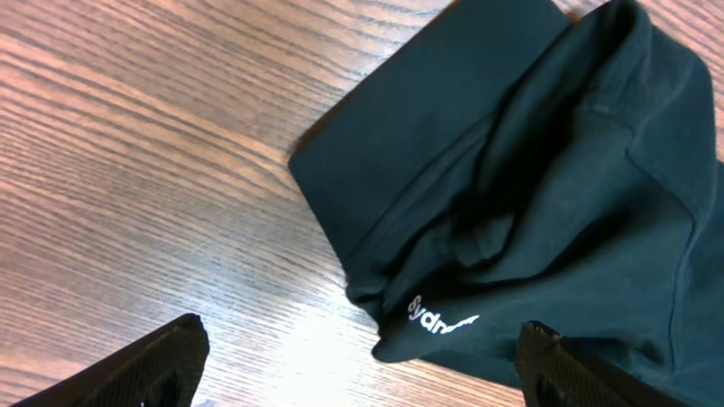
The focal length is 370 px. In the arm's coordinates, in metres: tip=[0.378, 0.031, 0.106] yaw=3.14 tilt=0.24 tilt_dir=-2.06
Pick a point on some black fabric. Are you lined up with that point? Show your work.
Black fabric: at (509, 173)
Going straight down, the gripper lands at: (338, 216)
Offset right in the picture ≈ 0.093 m
Offset up in the picture ≈ 0.025 m
Picture right, in the arm's axes = (cos(yaw), sin(yaw)) = (cos(3.14), sin(3.14)) = (-1.000, 0.002)
Picture up, in the arm's axes = (-sin(yaw), cos(yaw)) = (-0.002, -1.000)
Move = offset right * picture right + offset up * picture up = 0.093 * (-1.000, 0.002) + 0.025 * (-0.002, -1.000) = (-0.093, -0.025) m
Goal = tip + move = (0.378, 0.031) + (-0.093, -0.025) = (0.285, 0.006) m
Length of the move = sqrt((-0.093)^2 + (-0.025)^2) = 0.096 m
Lined up (within 0.02 m)? 0.096 >= 0.02, so no
